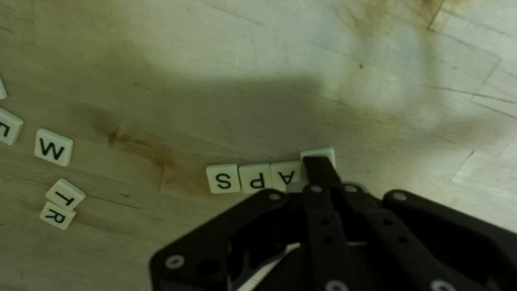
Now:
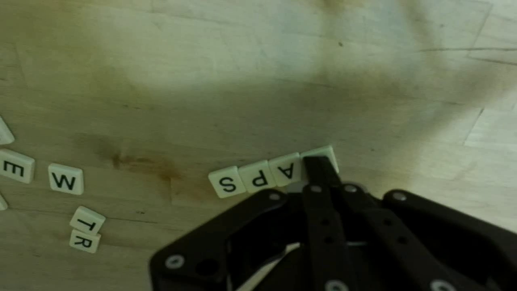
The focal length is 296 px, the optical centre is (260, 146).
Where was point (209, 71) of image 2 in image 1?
[230, 66]
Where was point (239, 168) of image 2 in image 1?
[239, 167]
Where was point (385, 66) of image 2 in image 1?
[397, 95]
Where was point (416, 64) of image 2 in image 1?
[424, 98]
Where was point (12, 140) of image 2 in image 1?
[4, 96]
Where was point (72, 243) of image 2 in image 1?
[43, 216]
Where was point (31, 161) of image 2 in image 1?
[20, 122]
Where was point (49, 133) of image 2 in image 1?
[47, 97]
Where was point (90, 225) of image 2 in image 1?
[68, 200]
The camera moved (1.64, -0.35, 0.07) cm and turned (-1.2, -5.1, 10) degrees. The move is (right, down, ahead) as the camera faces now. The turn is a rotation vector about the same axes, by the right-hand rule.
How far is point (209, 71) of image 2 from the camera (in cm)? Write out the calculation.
Same point in image 1: (230, 66)
Lens distortion: small
Without the rotation = (230, 66) rotated by (1.2, 5.1, -10) degrees = (242, 64)
Parallax in x = 242 - 209 = 33 px
Pixels from centre = 242 - 260 = -18 px
Depth = (focal length * move right - pixels from centre * move ahead) / parallax = (296 * 1.64 - (-18) * 0.07) / 33 = (485.44 - (-1.26)) / 33 = 486.7 / 33 = 14.7 cm
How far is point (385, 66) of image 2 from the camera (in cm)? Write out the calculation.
Same point in image 1: (397, 95)
Lens distortion: small
Without the rotation = (397, 95) rotated by (1.2, 5.1, -10) degrees = (419, 60)
Parallax in x = 419 - 385 = 34 px
Pixels from centre = 419 - 260 = 159 px
Depth = (focal length * move right - pixels from centre * move ahead) / parallax = (296 * 1.64 - 159 * 0.07) / 34 = (485.44 - 11.13) / 34 = 474.31 / 34 = 14.0 cm
